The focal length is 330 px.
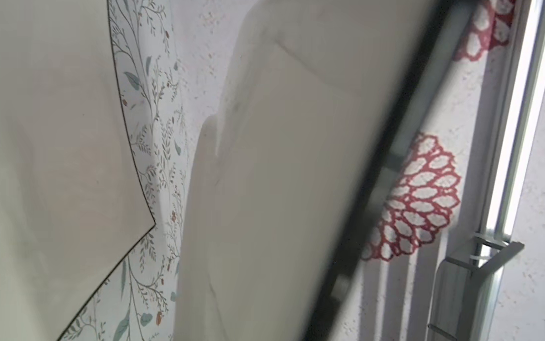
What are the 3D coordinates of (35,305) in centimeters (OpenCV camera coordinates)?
(-15.6, 8.3, 18.4)

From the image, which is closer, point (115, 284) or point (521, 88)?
point (115, 284)

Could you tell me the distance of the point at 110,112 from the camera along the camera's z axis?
0.281 metres

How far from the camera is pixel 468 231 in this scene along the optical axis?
0.547 meters

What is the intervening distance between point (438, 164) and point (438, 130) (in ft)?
0.147

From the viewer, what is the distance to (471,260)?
45.3 centimetres

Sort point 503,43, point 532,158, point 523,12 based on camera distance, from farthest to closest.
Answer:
point 532,158 > point 503,43 > point 523,12

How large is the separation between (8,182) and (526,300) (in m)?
0.673

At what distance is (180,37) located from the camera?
0.505 metres

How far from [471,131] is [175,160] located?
15.48 inches

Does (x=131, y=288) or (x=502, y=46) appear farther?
(x=502, y=46)

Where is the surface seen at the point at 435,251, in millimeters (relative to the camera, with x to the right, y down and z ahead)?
(235, 119, 564)

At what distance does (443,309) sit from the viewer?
0.465 m

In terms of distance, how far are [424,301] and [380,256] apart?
0.323ft

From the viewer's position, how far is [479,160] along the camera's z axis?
520 millimetres

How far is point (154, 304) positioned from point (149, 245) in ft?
0.235

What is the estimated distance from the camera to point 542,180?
0.521 m

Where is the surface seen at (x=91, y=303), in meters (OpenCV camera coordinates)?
(-0.159, 0.109, 0.256)

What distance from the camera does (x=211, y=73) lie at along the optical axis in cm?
51.8

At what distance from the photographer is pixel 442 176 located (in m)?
0.533

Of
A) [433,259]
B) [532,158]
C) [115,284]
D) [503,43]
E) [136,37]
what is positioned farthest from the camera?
[433,259]

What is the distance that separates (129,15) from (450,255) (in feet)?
1.532

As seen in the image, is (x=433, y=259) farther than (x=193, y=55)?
Yes
